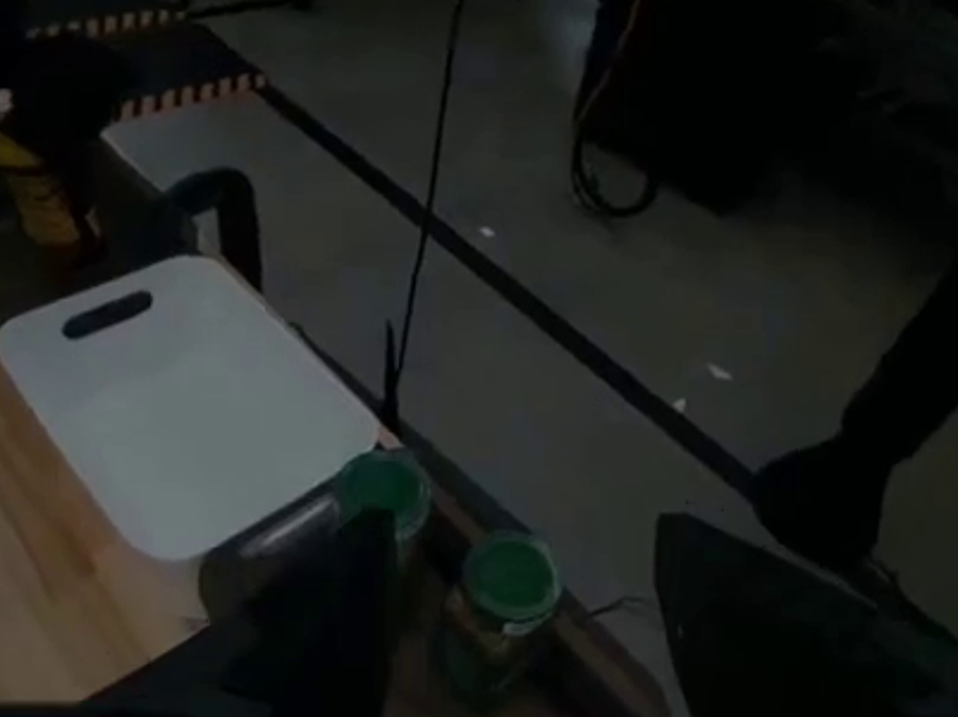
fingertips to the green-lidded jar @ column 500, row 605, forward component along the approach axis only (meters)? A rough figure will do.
0.18 m

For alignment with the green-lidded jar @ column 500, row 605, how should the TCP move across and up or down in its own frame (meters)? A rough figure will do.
right by 0.01 m; down by 0.14 m

